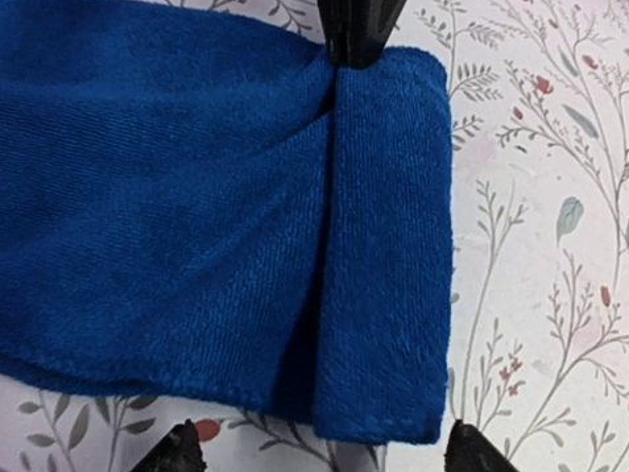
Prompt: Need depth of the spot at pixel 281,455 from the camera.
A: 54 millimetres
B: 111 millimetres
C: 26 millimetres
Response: B

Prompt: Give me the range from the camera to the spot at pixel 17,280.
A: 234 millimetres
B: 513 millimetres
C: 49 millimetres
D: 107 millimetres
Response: D

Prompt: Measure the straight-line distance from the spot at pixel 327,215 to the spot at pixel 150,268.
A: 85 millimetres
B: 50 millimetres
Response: B

